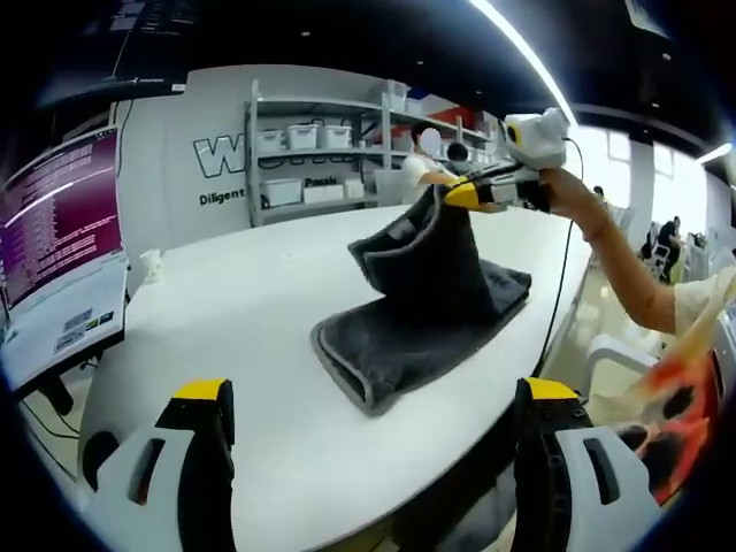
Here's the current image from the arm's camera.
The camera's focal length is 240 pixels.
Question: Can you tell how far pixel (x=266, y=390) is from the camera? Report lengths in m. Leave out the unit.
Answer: 0.22

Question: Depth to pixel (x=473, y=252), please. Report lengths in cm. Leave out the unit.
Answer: 31

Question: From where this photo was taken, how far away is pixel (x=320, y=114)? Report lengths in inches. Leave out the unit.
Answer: 98

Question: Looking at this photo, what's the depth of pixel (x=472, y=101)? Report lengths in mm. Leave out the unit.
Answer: 3820

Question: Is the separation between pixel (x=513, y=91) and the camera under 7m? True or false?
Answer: true

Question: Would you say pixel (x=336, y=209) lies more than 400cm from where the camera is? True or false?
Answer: false

